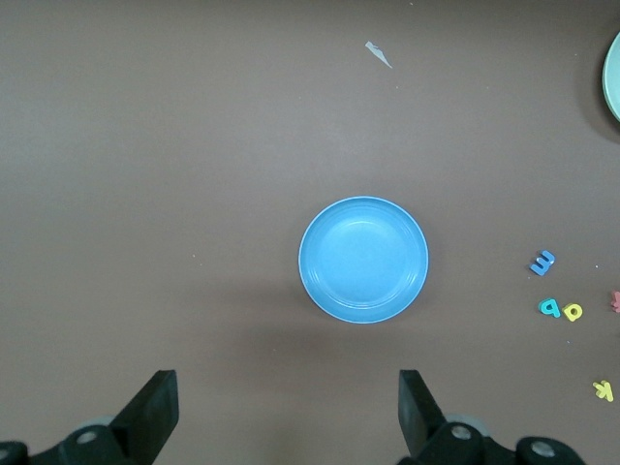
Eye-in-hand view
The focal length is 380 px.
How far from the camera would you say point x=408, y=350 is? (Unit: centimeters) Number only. 60.8
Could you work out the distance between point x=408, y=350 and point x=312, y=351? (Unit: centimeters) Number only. 15.6
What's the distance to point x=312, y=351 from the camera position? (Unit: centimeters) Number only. 61.5
